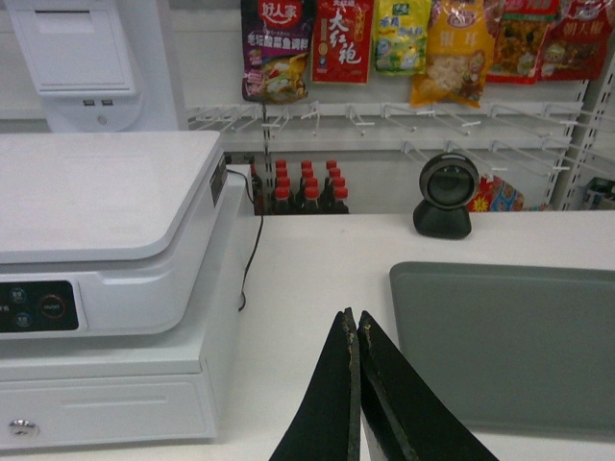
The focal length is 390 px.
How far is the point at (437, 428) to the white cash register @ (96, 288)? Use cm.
25.1 cm
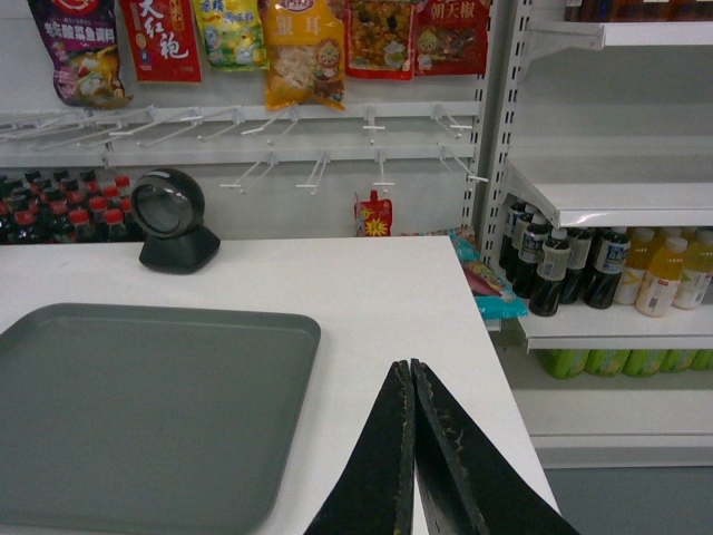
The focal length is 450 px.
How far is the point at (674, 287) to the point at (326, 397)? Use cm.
88.5 cm
